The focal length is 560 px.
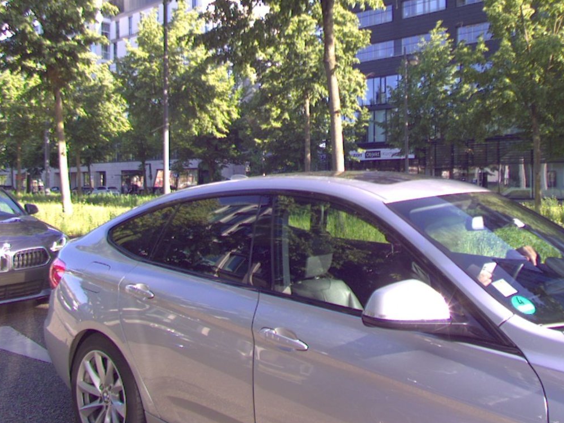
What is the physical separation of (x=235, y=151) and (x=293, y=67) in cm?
2227

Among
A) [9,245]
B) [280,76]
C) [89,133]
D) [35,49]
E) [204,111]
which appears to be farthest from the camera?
[89,133]

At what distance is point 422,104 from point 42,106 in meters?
24.0

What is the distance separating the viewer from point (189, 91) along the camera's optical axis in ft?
95.7

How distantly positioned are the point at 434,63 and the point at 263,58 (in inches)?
884

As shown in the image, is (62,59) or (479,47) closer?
(62,59)

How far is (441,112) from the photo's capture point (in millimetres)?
31983

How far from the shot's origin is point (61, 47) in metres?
15.1

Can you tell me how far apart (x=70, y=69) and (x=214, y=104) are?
1416 cm

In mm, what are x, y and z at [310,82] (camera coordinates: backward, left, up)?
(-23481, -1191, 5320)

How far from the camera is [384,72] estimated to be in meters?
50.3

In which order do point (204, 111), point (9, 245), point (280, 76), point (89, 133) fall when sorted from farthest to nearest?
point (89, 133) → point (204, 111) → point (280, 76) → point (9, 245)

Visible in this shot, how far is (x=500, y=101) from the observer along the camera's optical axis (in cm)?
1792

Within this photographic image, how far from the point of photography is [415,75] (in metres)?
32.7

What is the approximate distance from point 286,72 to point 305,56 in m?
2.18

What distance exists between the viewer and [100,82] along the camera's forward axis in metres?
36.8

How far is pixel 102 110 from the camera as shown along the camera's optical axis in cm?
4079

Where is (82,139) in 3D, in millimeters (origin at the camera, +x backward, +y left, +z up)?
(-36701, 13030, 4608)

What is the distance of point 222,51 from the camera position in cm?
1160

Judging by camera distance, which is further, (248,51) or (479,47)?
(479,47)

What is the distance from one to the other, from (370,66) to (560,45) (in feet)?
115

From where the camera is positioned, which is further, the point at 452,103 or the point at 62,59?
the point at 452,103

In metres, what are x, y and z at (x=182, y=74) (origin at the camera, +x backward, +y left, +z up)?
(-31.14, 5.54, 7.49)
